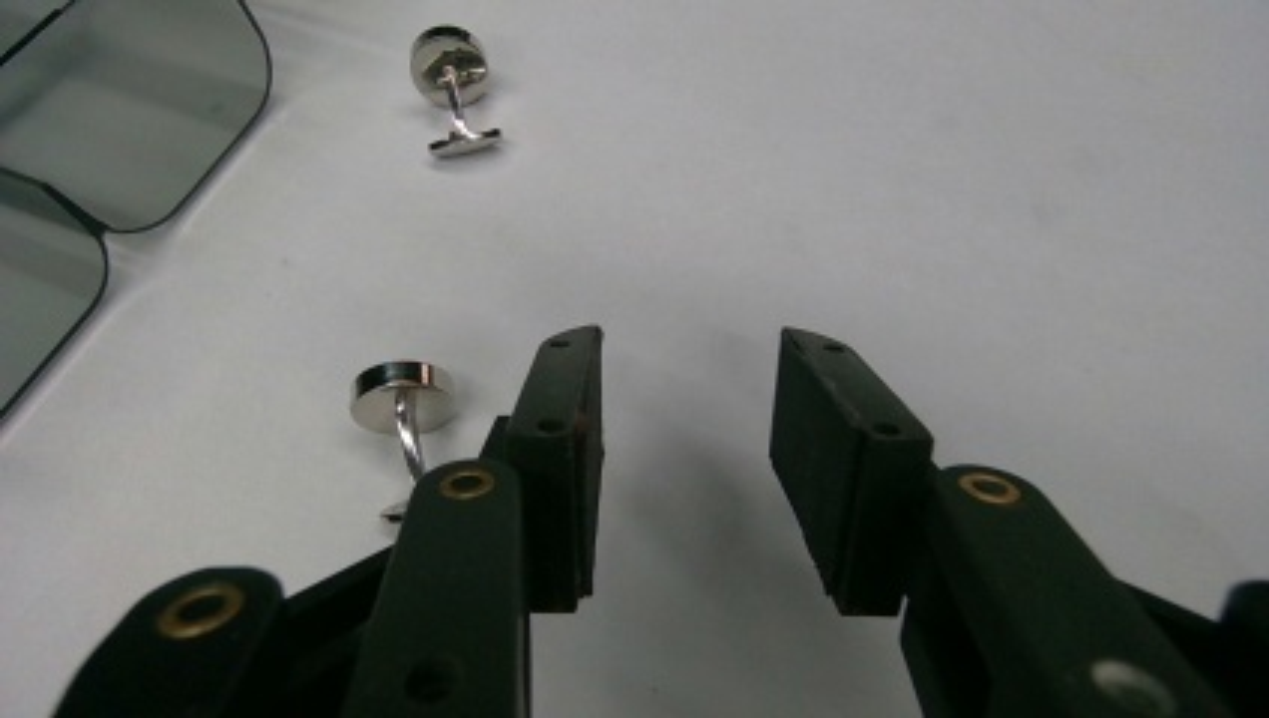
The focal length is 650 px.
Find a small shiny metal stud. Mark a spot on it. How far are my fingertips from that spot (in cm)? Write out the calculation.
Where the fingertips would meet: at (685, 396), depth ≈ 11.2 cm
Small shiny metal stud: at (447, 55), depth ≈ 15.1 cm
Forward = object depth − fingertip depth = 15.1 − 11.2 = 3.9 cm
Right of the fingertips ≈ -5.2 cm
Down from the fingertips ≈ -7.7 cm
Total distance = √(forward² + right² + down²) = √(3.9² + (-5.2)² + (-7.7)²) = 10.1 cm
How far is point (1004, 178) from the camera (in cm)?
14.8
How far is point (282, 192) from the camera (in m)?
0.152
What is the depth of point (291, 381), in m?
0.131
